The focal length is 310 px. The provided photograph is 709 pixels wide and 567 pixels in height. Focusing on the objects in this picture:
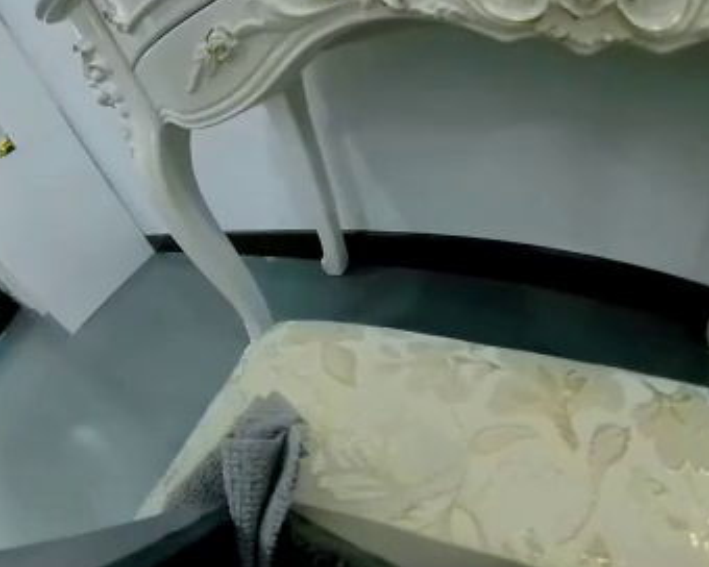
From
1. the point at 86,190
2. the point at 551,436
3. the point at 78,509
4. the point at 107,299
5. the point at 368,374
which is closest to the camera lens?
the point at 551,436

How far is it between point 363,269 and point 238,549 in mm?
841

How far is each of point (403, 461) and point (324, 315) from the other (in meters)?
0.71

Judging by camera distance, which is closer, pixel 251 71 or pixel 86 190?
pixel 251 71

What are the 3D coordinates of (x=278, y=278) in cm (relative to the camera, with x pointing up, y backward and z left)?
(2.0, -95.5, 23.0)

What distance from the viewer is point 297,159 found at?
2.207 ft

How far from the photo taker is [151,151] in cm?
33.7

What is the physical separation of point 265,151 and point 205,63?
59.9 cm

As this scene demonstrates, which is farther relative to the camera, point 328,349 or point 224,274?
point 224,274

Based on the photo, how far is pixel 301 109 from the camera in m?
0.62

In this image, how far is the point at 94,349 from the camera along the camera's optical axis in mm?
905

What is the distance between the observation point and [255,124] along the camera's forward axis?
75.1 centimetres

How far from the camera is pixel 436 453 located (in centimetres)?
10.3

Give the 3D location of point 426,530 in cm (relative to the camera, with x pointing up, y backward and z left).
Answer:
(-7.5, -8.3, -2.7)

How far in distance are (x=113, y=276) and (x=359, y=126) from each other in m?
1.21

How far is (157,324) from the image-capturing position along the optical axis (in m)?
0.93

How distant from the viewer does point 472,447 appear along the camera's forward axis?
102 mm
